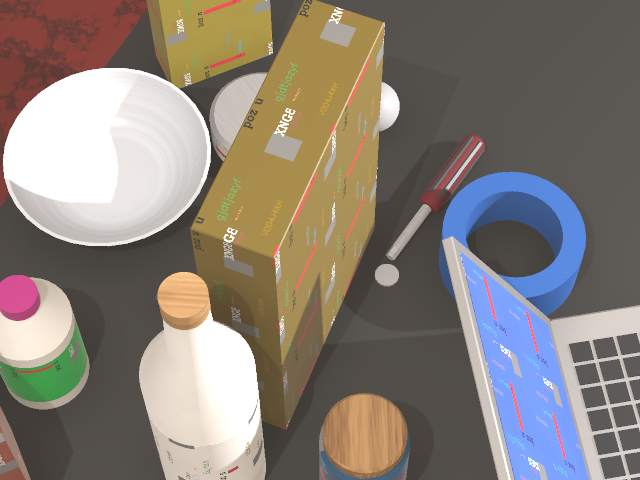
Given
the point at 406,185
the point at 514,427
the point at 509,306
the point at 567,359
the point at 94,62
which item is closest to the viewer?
the point at 514,427

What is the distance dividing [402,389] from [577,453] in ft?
0.47

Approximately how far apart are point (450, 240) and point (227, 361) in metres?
0.19

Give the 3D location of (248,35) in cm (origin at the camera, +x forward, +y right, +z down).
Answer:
(133.1, -6.0, -17.2)

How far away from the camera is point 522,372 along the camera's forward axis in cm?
111.4

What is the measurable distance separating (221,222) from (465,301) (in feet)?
0.63

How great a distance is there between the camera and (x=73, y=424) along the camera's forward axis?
121.3cm

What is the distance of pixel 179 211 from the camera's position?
1.25 meters

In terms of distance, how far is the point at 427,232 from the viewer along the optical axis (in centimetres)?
128.9

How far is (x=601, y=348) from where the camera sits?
1.23 metres

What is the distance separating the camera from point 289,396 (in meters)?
1.17

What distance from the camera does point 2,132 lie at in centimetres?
222.3

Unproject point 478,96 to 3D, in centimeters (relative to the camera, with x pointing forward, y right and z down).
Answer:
(134.9, 13.5, -12.2)

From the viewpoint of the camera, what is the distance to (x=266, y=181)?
0.98m

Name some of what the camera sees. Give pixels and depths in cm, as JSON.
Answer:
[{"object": "screwdriver", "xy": [442, 187], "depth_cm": 128.7}, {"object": "bowl", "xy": [107, 157], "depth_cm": 131.9}]

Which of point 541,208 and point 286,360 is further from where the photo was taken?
point 541,208

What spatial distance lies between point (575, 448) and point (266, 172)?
0.35 meters

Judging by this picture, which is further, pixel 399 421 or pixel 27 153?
pixel 27 153
